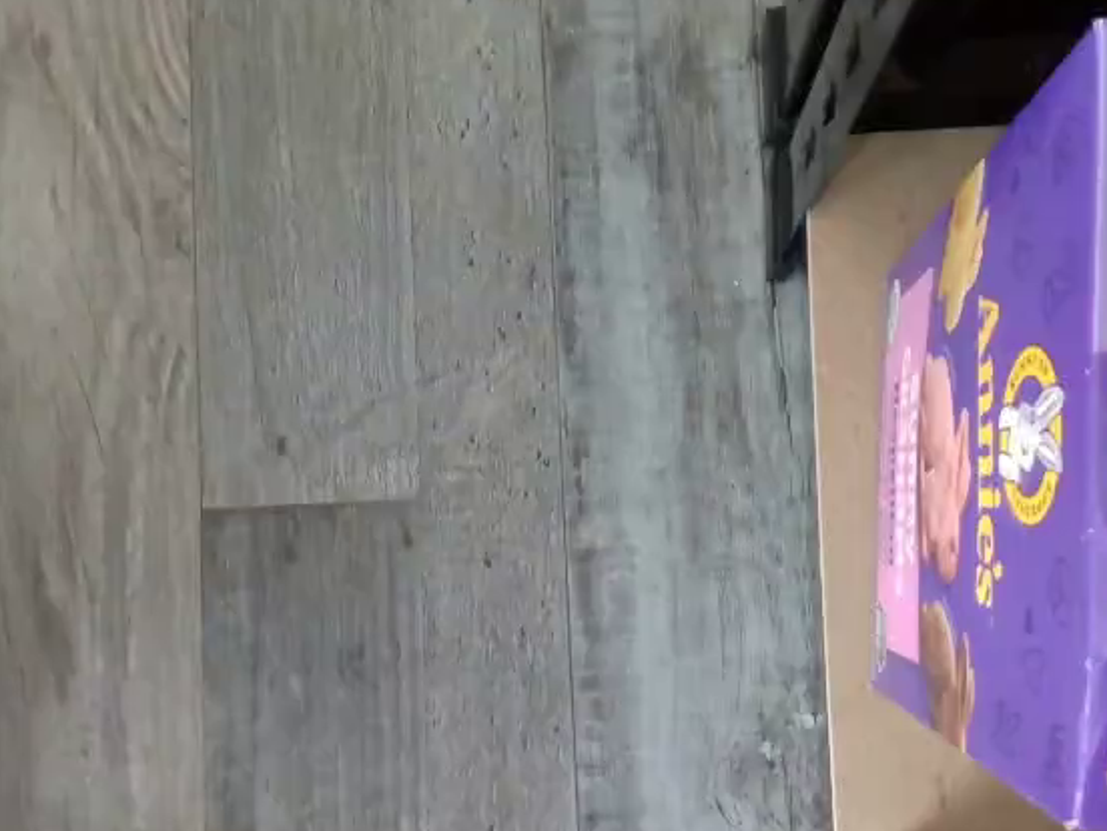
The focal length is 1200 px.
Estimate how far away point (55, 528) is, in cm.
47.8
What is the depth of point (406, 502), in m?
0.477
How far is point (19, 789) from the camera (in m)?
0.470
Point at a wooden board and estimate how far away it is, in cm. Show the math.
Location: (301, 139)
Edges: (198, 240), (411, 237)
Size in the image = √((411 − 198)² + (240 − 237)²) = 213 px
Actual size ≈ 8.5 cm
Depth = focal length × actual size ÷ size in the image = 1200 × 8.5 ÷ 213 = 47.9 cm
